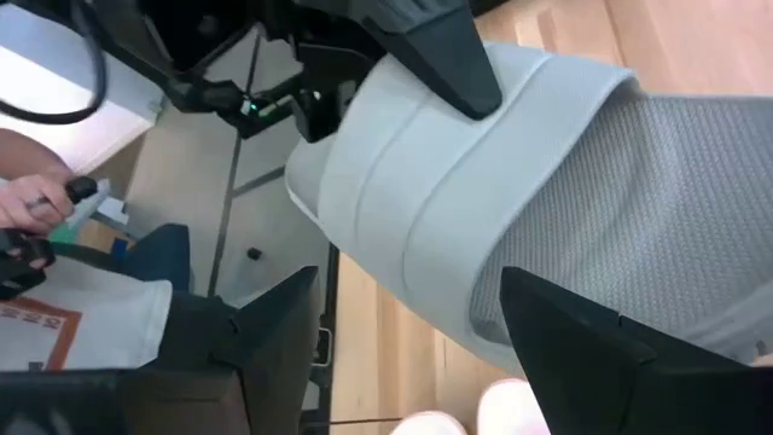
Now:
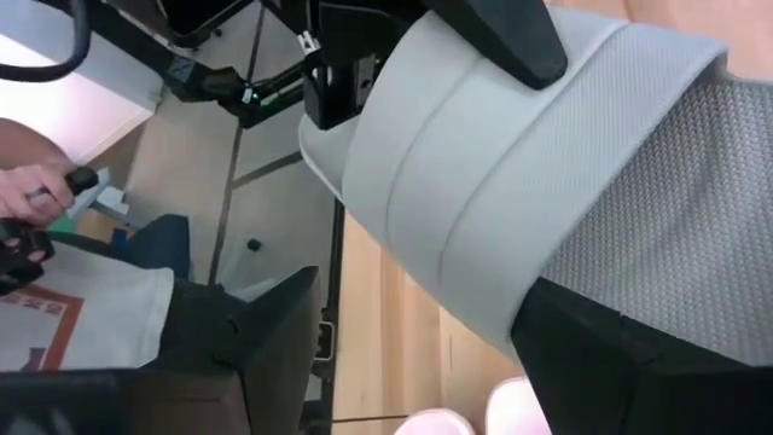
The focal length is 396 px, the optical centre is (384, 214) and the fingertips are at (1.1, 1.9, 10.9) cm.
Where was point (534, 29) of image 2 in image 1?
[473, 72]
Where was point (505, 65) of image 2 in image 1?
[451, 101]
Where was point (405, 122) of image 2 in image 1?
[369, 147]
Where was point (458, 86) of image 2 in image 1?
[413, 117]
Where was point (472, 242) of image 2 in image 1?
[425, 250]
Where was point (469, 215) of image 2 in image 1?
[418, 229]
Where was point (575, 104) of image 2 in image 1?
[508, 131]
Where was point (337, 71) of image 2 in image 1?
[322, 90]
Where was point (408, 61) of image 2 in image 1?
[373, 95]
